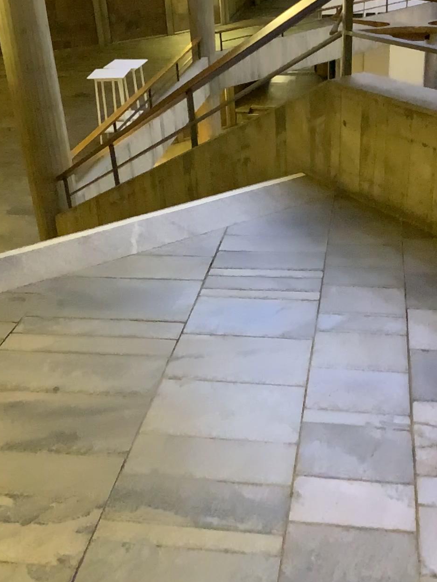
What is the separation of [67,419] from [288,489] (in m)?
0.69

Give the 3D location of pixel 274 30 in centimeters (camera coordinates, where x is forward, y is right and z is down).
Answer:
(397, 30, -142)

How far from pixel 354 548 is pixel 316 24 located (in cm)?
272

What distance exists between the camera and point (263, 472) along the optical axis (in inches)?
77.2

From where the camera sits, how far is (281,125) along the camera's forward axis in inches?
155

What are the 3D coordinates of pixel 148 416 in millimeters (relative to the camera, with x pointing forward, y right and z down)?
(2191, -203, 361)

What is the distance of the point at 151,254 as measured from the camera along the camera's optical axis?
312 centimetres

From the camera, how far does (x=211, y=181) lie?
4705mm

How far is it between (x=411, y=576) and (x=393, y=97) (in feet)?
6.86

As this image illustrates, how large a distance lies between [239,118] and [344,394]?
8.22 ft

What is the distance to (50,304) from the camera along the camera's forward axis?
2799mm

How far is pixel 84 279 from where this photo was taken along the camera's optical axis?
9.68ft

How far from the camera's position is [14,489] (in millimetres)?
1969

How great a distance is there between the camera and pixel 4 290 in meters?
2.91

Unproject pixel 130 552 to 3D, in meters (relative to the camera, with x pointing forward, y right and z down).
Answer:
(1.76, -0.20, 0.60)

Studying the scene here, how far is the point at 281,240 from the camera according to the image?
314 centimetres

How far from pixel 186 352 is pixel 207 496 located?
64 cm

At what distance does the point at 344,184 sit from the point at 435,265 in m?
0.82
